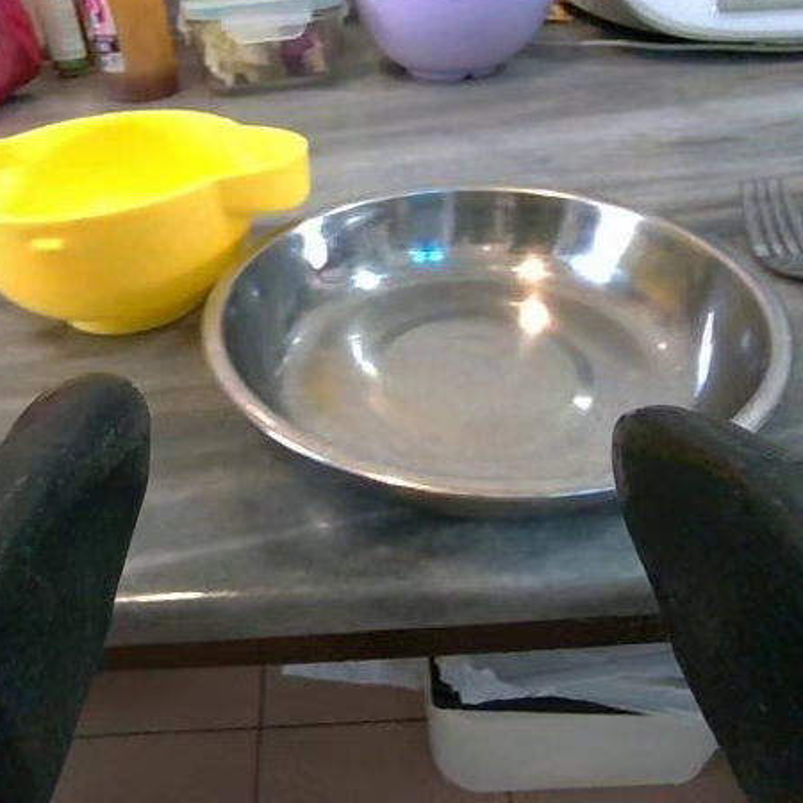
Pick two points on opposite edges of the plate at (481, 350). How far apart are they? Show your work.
True size: about 15.5 cm
Edges: (206, 350), (791, 350)
Size in pixels = 791 - 206 = 585 px
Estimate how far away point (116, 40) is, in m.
0.497
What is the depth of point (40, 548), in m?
0.066
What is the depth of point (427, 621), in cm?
18.3
